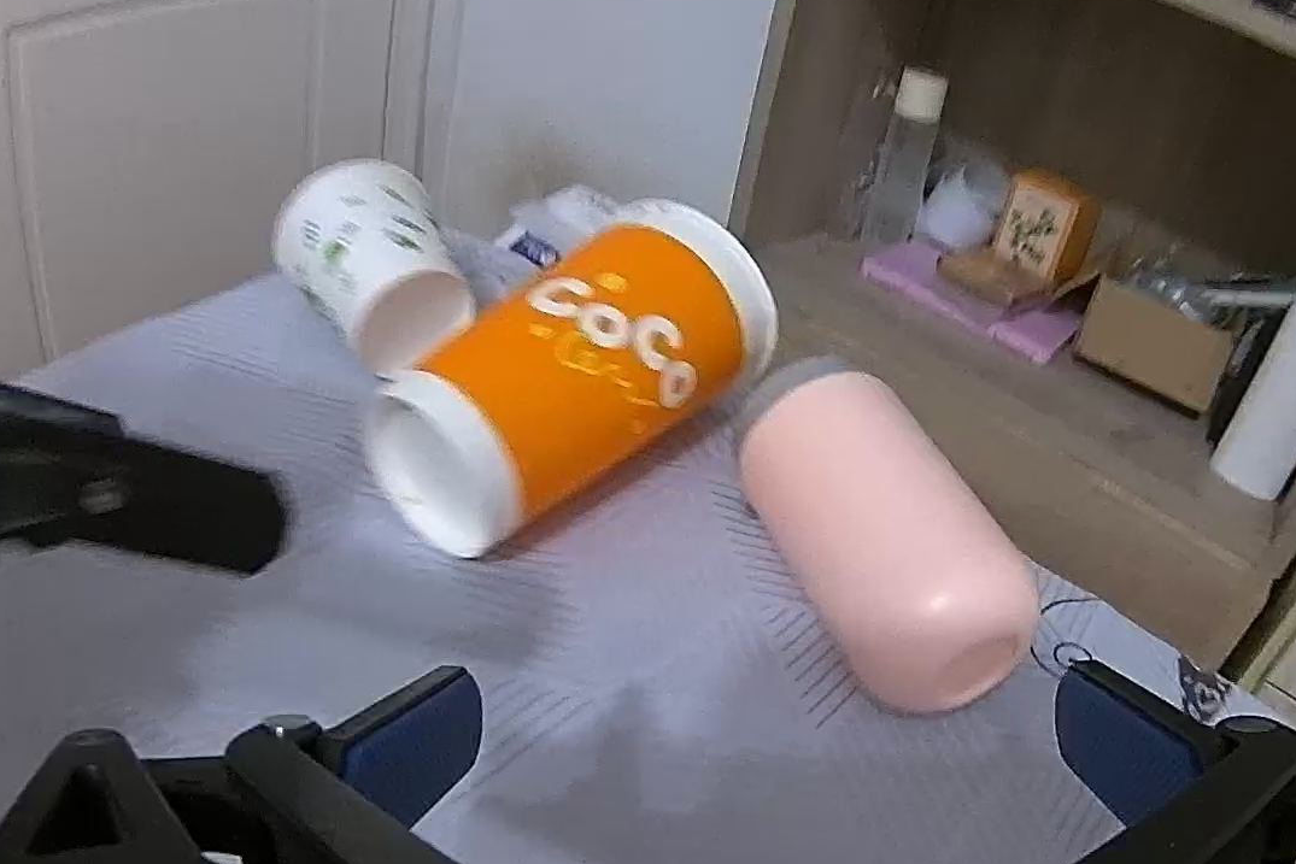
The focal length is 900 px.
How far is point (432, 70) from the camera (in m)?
1.290
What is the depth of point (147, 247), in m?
1.018
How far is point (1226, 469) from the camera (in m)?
0.592
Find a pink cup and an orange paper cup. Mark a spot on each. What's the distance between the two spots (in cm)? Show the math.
Pink cup: pixel (902, 562), depth: about 24.9 cm
Orange paper cup: pixel (648, 323), depth: about 28.9 cm
Offset across the image: about 10.6 cm
Depth offset = 28.9 - 24.9 = 4.0 cm
Distance = sqrt(offset across the image^2 + depth offset^2) = sqrt(10.6^2 + 4.0^2) = 11.3 cm
